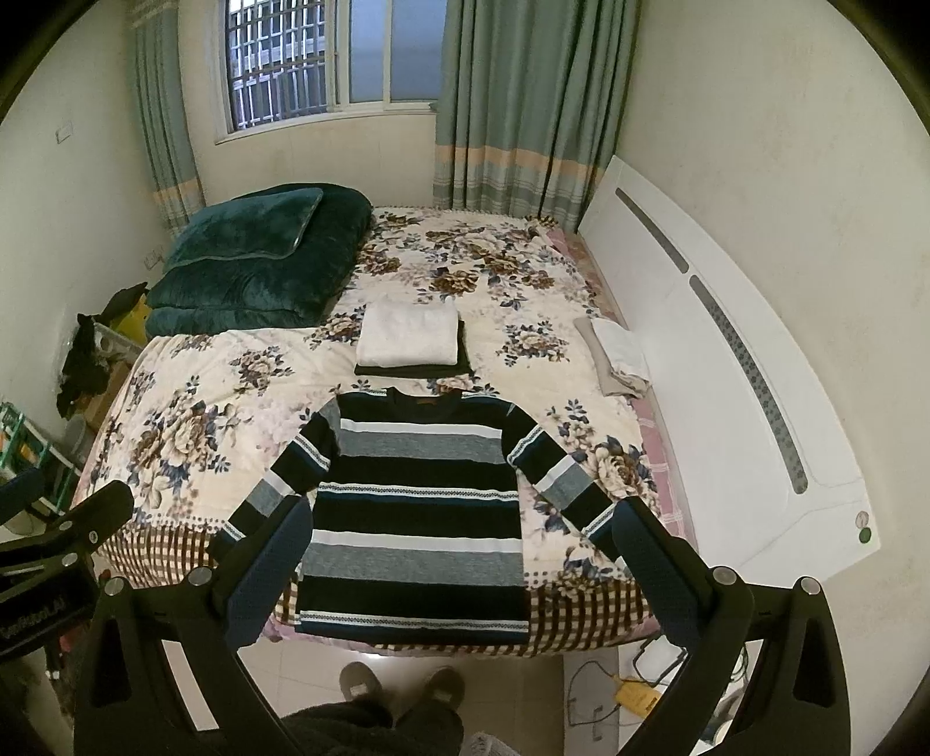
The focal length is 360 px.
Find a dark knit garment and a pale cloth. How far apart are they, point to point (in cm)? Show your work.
Dark knit garment: pixel (414, 552), depth: about 63.0 cm
Pale cloth: pixel (401, 334), depth: about 90.8 cm
Offset across the image: about 46.1 cm
Depth offset = 90.8 - 63.0 = 27.8 cm
Straight-line distance = sqrt(offset across the image^2 + depth offset^2) = sqrt(46.1^2 + 27.8^2) = 53.8 cm
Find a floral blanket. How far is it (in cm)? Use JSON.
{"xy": [204, 410], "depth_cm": 79.2}
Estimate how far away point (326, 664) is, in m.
0.812
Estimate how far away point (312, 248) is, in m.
1.001
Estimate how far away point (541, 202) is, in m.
1.507
